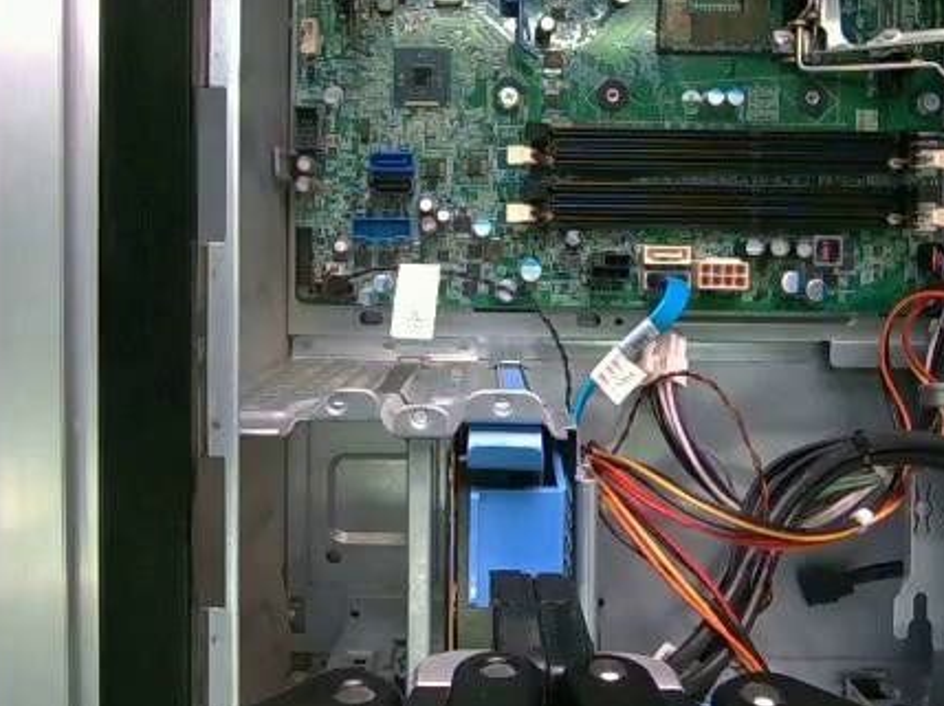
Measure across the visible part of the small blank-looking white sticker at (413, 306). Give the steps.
Physical size ≈ 2.4 cm
Opposite edges: (411, 338), (418, 264)
Size in the image = √((418 − 411)² + (338 − 264)²) = 74 px
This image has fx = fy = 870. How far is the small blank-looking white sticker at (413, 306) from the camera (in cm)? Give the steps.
Depth = focal length × physical size / size in the image = 870 × 2.4 / 74 = 28.2 cm
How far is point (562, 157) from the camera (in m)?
0.324
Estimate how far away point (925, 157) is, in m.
0.312
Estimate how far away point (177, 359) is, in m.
0.175
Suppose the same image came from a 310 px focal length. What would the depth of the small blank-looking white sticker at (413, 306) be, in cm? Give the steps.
Depth = focal length × physical size / size in the image = 310 × 2.4 / 74 = 10.1 cm
